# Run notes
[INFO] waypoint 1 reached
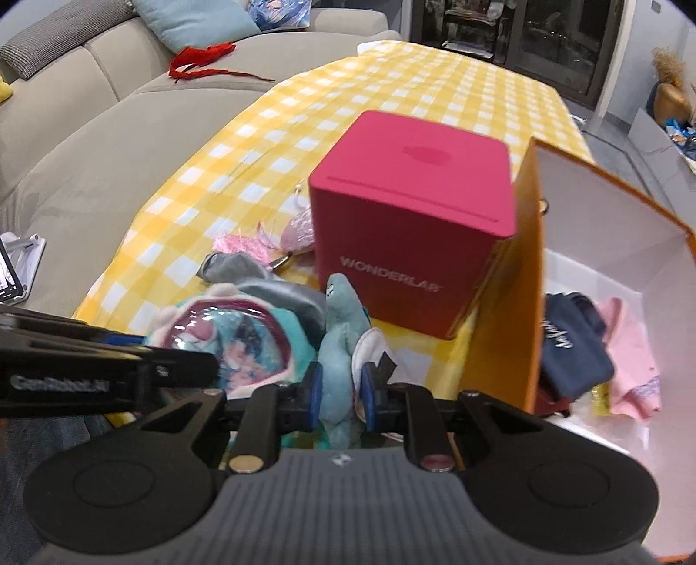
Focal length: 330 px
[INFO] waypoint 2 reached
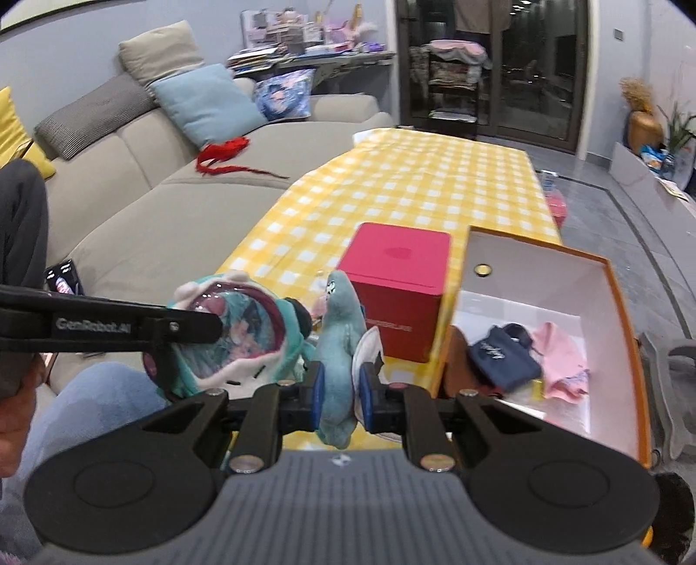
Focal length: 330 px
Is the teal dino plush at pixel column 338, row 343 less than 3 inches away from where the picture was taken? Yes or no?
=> No
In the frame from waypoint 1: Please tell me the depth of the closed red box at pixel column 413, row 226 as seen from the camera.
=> ~6.5 inches
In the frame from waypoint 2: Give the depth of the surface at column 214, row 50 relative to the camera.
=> ~52.1 inches
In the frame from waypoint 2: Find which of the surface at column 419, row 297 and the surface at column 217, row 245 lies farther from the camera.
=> The surface at column 217, row 245
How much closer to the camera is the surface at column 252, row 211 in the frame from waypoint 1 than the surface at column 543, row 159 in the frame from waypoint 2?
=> 65.6 inches
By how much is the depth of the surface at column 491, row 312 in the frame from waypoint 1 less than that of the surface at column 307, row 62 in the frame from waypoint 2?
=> 47.6 inches
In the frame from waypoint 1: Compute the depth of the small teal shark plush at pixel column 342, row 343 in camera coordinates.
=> ~6.3 inches
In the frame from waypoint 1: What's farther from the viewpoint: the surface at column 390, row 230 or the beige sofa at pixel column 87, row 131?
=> The beige sofa at pixel column 87, row 131
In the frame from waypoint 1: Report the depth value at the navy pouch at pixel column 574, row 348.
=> ~7.5 inches
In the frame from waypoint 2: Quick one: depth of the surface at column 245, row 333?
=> ~7.4 inches
